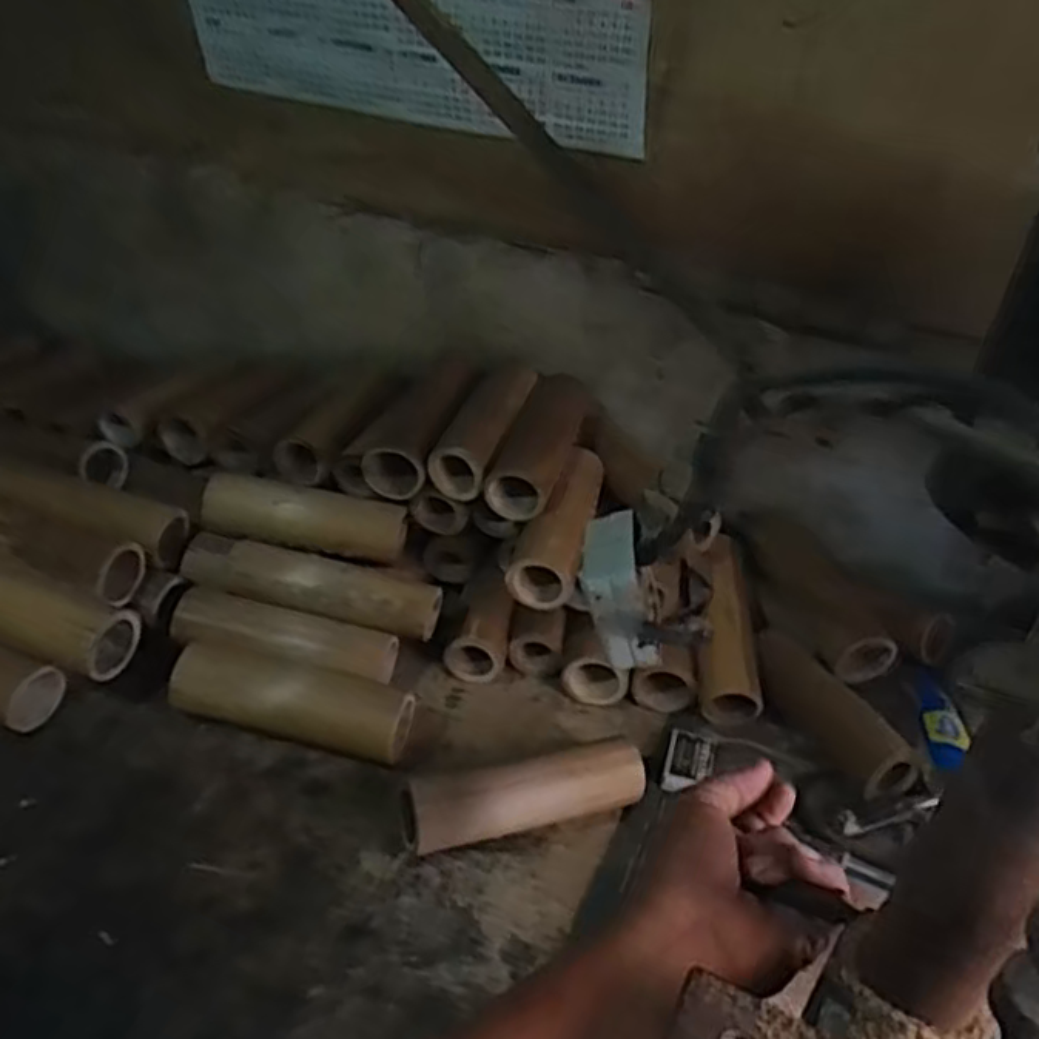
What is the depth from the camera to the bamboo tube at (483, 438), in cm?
83.5
